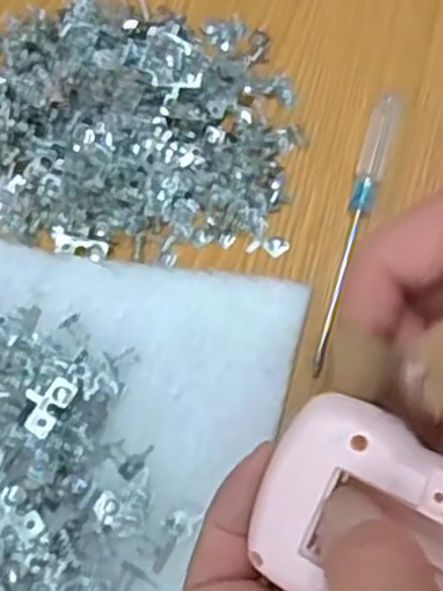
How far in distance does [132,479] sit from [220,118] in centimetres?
15.3

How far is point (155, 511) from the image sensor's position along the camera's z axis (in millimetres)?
287

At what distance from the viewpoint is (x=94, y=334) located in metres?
0.315

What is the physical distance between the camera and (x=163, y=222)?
0.337 metres

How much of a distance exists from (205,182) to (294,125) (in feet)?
0.155

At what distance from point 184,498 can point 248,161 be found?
0.447 ft

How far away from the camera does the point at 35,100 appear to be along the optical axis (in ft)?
1.169

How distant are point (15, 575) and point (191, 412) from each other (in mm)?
77

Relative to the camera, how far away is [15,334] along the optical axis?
1.040 feet

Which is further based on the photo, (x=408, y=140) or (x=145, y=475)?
(x=408, y=140)

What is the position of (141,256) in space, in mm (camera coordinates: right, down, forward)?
(-32, -17, 336)

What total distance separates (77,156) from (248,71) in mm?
85

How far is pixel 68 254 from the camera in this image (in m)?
0.336

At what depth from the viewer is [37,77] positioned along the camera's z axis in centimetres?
36.1

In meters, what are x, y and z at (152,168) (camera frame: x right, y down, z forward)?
(-0.028, -0.053, 0.338)

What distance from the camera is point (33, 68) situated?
367 mm

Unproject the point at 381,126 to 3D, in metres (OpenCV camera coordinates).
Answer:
(0.067, -0.071, 0.337)

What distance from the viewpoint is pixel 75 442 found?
29.7 centimetres

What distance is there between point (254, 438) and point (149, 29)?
18.8 centimetres
